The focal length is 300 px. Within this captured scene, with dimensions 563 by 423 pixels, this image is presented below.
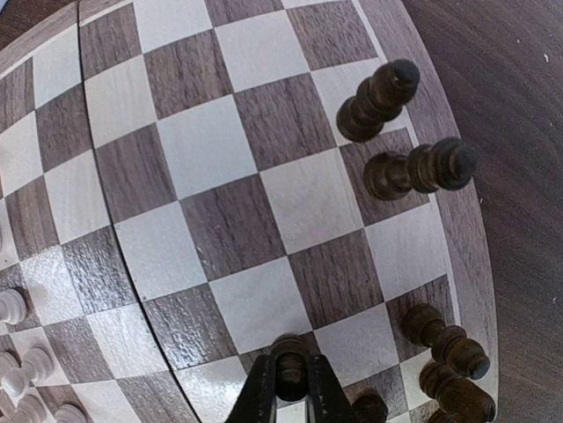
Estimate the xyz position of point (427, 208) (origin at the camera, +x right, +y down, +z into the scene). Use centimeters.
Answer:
(5.6, 0.0, 10.8)

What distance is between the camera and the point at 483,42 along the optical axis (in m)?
0.136

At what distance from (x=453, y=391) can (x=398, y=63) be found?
0.380 feet

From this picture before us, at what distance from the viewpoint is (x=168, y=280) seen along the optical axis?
0.330 feet

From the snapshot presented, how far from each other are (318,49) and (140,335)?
13.0cm

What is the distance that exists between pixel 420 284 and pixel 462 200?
1.52 inches

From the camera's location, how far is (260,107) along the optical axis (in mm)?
102

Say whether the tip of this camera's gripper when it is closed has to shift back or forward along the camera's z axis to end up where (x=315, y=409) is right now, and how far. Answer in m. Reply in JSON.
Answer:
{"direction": "back", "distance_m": 0.028}

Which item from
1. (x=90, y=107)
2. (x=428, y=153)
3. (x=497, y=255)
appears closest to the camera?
(x=428, y=153)

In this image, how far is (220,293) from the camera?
4.02 inches

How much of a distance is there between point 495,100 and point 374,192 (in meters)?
0.113

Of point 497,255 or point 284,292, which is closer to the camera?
point 284,292

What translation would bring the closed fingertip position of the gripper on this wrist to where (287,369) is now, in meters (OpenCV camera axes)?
(-0.001, -0.006, -0.010)

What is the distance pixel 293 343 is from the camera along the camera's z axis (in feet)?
0.326

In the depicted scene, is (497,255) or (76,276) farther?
(497,255)

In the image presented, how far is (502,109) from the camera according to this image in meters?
0.137

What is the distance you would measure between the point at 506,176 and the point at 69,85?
0.733 ft

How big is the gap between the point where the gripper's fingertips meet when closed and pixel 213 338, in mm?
31

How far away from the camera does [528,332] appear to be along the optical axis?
142 mm

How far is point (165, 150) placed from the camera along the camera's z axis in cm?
10.0

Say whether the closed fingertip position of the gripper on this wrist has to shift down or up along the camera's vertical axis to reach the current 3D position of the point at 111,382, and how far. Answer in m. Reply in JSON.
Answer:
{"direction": "down", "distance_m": 0.020}

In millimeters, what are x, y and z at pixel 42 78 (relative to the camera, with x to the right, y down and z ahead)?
(-109, -58, 94)

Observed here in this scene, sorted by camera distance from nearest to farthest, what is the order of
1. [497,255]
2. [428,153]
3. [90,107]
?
[428,153]
[90,107]
[497,255]

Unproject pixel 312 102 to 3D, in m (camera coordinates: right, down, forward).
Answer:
(0.010, -0.039, 0.104)

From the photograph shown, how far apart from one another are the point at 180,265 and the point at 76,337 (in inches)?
2.47

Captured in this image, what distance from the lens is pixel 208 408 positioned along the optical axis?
0.335 ft

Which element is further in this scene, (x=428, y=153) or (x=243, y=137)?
(x=243, y=137)
